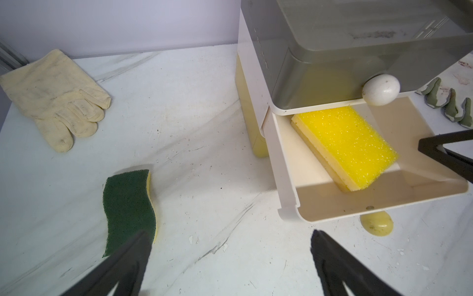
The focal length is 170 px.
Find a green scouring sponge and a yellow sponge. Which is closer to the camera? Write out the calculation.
Green scouring sponge: pixel (128, 208), depth ≈ 25.7 cm
Yellow sponge: pixel (350, 149), depth ≈ 20.3 cm
Comparison: 20.3 < 25.7
Answer: yellow sponge
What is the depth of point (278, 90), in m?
0.175
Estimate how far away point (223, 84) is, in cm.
39.2
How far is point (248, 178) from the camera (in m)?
0.307
